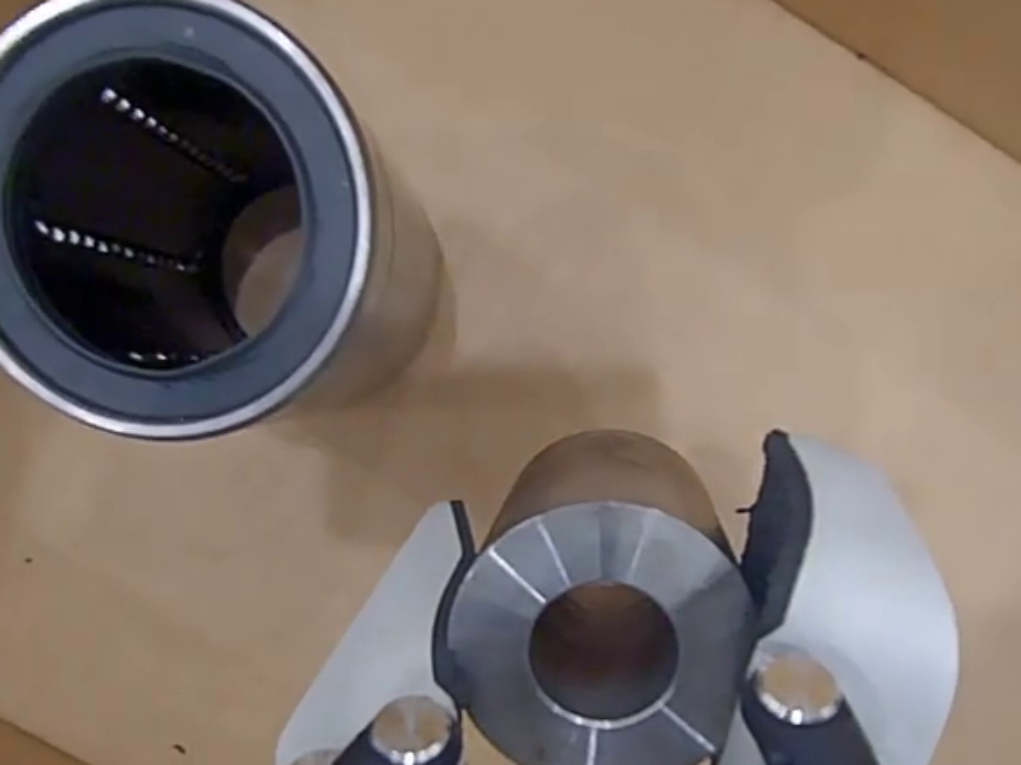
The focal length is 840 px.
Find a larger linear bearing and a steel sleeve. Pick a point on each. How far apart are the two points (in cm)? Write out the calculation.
Larger linear bearing: at (153, 214), depth ≈ 12.9 cm
Steel sleeve: at (602, 648), depth ≈ 10.8 cm
Gap across the image ≈ 9.4 cm
Depth gap = 12.9 − 10.8 = 2.1 cm
Straight-line distance = √(gap across the image² + depth gap²) = √(9.4² + 2.1²) = 9.6 cm
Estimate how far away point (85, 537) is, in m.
0.17
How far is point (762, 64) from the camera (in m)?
0.15
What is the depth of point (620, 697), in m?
0.11
